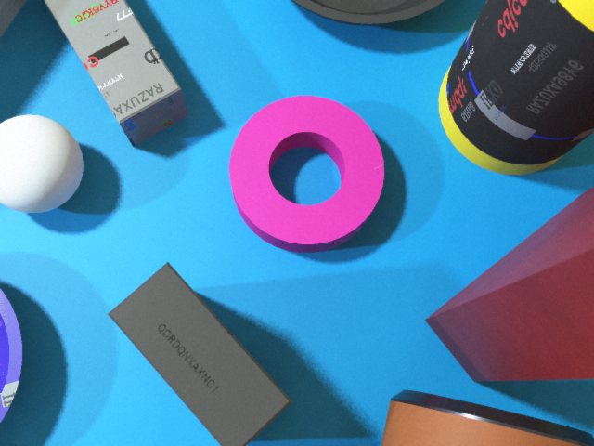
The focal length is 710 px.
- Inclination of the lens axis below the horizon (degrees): 77 degrees
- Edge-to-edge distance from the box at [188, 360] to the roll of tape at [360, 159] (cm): 3.6 centimetres
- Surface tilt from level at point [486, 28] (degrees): 90 degrees
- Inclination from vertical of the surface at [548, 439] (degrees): 80 degrees
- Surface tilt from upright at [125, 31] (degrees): 90 degrees
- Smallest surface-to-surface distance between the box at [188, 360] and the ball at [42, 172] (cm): 5.9 centimetres
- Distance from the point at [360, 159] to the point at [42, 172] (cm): 12.7 centimetres
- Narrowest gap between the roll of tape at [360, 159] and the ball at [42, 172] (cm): 6.0 centimetres
